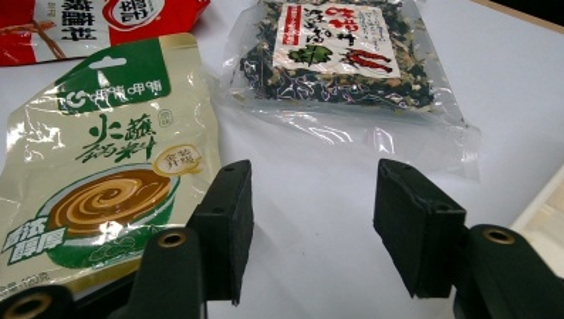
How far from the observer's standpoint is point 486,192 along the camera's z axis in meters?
0.18

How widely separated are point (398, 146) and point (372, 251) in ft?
0.24

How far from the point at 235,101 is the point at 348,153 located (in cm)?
8.3

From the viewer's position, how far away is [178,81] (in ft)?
0.73

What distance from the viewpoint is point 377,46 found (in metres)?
0.26

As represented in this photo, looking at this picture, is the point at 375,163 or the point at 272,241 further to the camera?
the point at 375,163

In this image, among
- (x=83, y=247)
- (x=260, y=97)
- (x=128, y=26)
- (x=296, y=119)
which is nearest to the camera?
(x=83, y=247)

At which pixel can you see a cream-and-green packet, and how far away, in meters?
[100, 168], 0.174 meters

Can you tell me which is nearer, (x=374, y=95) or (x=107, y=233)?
(x=107, y=233)

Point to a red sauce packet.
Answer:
(94, 16)

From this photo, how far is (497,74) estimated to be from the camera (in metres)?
0.27

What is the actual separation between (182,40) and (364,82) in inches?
5.50

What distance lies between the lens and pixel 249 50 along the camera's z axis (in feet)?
0.81

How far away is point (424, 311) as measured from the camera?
14.1cm

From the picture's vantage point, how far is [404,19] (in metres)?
0.30

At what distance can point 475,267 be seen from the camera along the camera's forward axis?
61mm

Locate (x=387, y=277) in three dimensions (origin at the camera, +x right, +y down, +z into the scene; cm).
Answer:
(5.2, 5.9, 15.1)

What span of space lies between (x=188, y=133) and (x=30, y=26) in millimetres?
205

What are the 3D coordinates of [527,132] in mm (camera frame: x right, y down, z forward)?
(179, -20, 219)
